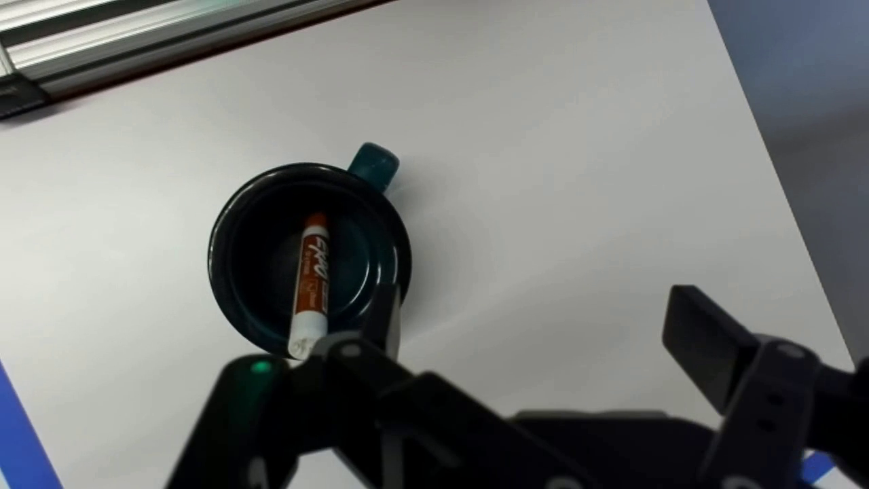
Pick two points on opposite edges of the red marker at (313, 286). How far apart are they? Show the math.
Physical span ≈ 1.6 cm
Edge pixels: (295, 284), (328, 289)
Span in the image = √((328 − 295)² + (289 − 284)²) = 33 px
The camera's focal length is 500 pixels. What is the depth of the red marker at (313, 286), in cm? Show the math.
Distance from the camera = focal length × physical span / span in the image = 500 × 1.6 / 33 = 24.2 cm
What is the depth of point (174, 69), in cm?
33.0
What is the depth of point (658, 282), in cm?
42.0
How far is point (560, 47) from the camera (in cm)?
40.6
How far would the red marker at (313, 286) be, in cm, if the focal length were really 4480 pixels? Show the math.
Distance from the camera = focal length × physical span / span in the image = 4480 × 1.6 / 33 = 217.2 cm
